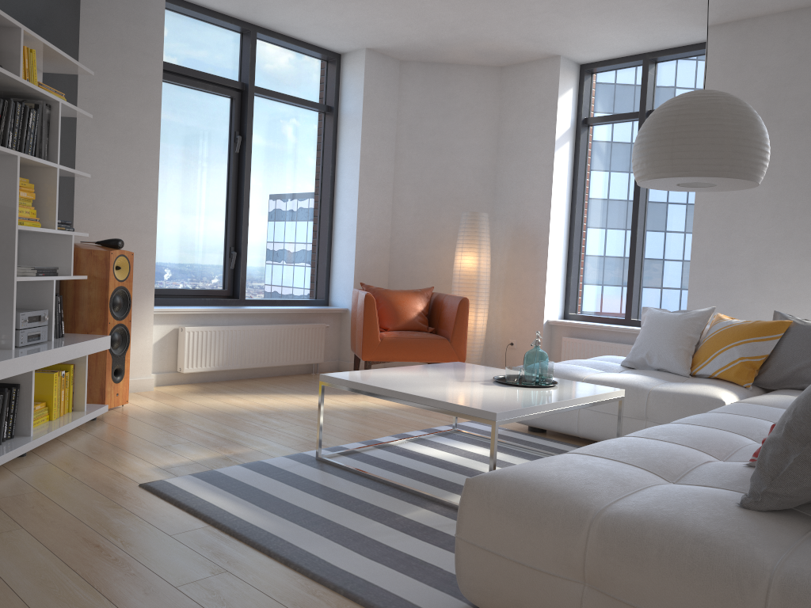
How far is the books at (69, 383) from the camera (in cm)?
400.2
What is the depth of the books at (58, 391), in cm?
386.7
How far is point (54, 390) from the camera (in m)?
3.961
